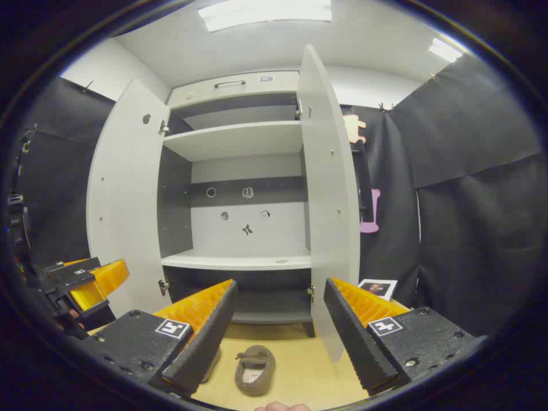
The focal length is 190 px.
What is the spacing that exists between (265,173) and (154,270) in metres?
0.594

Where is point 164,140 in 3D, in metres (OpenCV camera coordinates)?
(-0.381, -0.261, 0.516)

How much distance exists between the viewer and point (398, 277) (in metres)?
0.917

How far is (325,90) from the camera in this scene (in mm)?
228

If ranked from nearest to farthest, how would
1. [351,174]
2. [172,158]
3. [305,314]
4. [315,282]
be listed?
1. [351,174]
2. [315,282]
3. [305,314]
4. [172,158]

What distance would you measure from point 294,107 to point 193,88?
17.20 inches

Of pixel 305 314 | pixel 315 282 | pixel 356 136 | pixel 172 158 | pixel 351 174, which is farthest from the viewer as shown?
pixel 356 136

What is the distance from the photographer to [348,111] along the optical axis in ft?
3.559

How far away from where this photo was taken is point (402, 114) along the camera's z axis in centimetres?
88.1

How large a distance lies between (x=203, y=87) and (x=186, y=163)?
39.1 cm

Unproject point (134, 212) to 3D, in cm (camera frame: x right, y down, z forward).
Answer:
(-37.7, 1.7, 38.7)

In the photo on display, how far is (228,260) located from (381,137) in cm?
123.6

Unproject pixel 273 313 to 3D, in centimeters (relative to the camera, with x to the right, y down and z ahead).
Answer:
(-0.4, 37.6, 47.0)

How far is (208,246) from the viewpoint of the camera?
743mm

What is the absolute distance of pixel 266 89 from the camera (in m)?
0.536

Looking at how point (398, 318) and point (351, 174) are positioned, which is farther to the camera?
point (351, 174)

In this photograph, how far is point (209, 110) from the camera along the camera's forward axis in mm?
612

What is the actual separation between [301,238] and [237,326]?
0.481 m

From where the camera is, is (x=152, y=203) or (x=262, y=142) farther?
(x=262, y=142)

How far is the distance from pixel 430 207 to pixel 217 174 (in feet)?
3.926

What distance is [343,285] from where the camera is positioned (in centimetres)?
12.5

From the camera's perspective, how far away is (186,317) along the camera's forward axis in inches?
3.14

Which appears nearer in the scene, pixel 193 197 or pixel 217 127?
pixel 217 127
